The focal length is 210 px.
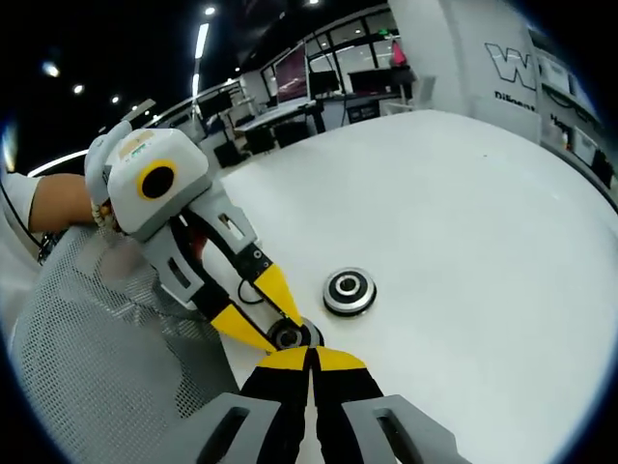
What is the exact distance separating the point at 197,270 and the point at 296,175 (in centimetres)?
28.7

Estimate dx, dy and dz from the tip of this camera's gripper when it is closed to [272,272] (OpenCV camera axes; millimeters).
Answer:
(-32, -42, 18)

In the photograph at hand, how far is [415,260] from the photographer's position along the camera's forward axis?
177mm

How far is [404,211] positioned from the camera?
0.229 metres

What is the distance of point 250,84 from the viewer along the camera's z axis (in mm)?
3311

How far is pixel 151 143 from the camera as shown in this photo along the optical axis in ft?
0.268

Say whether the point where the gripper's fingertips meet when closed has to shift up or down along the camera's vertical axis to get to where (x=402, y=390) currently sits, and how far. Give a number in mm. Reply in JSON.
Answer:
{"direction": "down", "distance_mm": 39}

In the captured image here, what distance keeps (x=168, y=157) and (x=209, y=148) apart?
3446mm

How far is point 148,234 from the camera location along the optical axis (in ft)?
0.376

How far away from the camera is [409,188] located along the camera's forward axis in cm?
25.9

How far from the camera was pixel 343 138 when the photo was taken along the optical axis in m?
0.480

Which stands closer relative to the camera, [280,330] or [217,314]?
[217,314]

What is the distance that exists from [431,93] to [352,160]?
1639mm

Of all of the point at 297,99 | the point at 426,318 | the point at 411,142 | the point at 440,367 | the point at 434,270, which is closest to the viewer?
the point at 440,367

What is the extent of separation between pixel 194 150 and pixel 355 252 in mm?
170

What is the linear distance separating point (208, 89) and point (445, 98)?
14.601ft

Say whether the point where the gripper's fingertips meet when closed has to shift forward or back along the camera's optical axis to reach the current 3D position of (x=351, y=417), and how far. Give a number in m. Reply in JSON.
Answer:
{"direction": "back", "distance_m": 0.080}

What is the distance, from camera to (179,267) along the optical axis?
126mm

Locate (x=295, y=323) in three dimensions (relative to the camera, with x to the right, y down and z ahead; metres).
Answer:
(-0.012, 0.059, 0.144)

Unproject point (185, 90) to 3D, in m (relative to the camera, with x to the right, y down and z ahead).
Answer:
(-2.679, -3.277, 2.777)

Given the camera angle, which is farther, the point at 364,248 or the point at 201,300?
the point at 364,248

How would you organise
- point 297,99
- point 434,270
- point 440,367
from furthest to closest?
point 297,99 > point 434,270 > point 440,367

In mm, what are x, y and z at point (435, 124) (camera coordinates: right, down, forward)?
(377, -369, 463)

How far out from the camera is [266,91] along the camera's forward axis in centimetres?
349.2

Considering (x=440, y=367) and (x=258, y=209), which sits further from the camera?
(x=258, y=209)

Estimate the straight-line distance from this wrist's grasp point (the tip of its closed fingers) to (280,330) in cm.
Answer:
3.6

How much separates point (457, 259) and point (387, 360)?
11.7 cm
